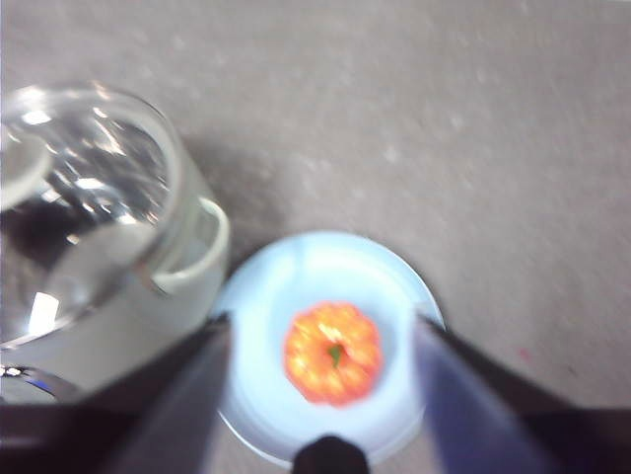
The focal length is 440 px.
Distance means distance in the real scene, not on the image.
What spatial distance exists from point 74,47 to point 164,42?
0.141 metres

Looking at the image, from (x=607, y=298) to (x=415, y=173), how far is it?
0.213 metres

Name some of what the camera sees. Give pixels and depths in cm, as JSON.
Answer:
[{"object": "pumpkin", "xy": [334, 352], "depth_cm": 33.1}]

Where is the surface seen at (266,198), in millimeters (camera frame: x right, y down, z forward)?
(-62, -40, 483)

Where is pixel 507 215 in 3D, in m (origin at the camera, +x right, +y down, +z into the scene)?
(0.182, -0.020, 0.442)

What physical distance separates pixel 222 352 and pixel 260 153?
0.426 meters

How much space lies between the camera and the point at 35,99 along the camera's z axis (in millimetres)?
376

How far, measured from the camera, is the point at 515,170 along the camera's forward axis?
470mm

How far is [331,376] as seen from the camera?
0.324m

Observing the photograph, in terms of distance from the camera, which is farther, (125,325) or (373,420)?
(373,420)

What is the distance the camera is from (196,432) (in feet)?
0.329

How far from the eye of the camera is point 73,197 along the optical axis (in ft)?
1.421

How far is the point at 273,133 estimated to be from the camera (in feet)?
1.750

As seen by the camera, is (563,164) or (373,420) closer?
(373,420)

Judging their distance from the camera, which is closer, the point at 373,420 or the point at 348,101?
the point at 373,420

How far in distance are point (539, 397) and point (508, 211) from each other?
391 millimetres

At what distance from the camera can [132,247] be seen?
45.3 cm

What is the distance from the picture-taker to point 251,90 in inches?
22.74
